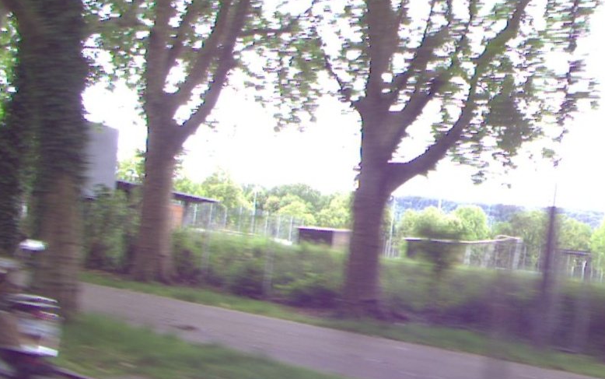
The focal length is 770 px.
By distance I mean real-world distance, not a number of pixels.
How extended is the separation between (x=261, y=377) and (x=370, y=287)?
7.78 metres

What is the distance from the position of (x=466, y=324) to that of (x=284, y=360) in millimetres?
7333

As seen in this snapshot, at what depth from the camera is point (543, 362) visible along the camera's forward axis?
12.5m

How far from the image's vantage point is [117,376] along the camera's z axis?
895cm

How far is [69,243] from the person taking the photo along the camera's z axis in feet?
38.7

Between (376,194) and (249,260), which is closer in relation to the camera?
(376,194)

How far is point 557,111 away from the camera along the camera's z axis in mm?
7221

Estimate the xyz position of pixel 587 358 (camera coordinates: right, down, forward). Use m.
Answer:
(5.46, 3.10, 13.94)

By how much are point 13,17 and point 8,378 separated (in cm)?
584

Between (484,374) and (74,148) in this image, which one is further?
(74,148)

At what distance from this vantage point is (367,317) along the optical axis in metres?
16.6

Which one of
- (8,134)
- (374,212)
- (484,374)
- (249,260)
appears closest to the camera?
(484,374)

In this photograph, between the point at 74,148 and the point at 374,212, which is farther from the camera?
the point at 374,212

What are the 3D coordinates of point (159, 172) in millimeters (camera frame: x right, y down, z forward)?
(-3693, -384, 21819)

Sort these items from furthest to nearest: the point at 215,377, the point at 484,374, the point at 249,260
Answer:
the point at 249,260
the point at 484,374
the point at 215,377

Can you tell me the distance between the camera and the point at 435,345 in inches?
547

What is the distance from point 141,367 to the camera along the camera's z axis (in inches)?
371

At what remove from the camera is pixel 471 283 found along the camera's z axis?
674 inches

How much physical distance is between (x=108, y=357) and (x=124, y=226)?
48.2 feet

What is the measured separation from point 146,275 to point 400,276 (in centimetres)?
674

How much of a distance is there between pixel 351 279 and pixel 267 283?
13.7 ft

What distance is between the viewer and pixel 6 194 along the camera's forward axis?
88.0 feet

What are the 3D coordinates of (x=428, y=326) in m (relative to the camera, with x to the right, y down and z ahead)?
(2.60, 2.74, 15.73)
